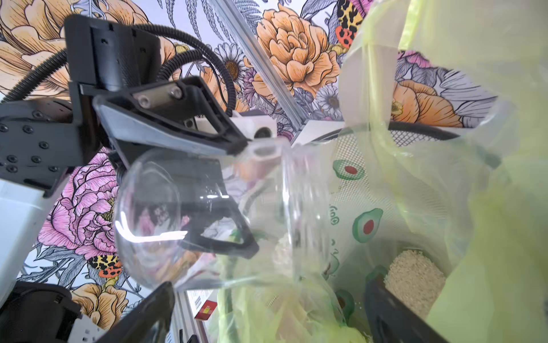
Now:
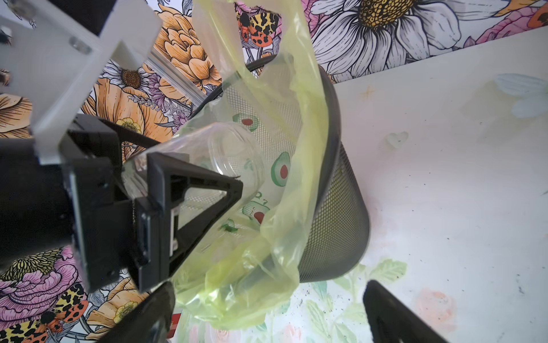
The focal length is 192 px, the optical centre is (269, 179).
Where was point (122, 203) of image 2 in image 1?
moved
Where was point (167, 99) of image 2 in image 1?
[256, 94]
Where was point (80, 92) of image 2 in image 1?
moved
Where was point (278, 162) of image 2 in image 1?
[365, 215]
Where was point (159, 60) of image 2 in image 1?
[260, 55]
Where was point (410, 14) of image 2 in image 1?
out of view
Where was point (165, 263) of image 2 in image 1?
moved
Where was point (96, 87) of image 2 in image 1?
[202, 74]
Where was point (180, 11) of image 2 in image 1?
[297, 13]
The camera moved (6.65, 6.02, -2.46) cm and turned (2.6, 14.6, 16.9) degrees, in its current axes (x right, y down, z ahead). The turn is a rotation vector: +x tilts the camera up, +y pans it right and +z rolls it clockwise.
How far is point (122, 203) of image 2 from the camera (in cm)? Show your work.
Same point in image 1: it moved, so can't triangulate
Depth ~ 10.1 cm
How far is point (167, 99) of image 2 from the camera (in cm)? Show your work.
Same point in image 1: (256, 94)
Lens distortion: small, but non-square pixels can throw off triangulation
Depth ~ 65.4 cm
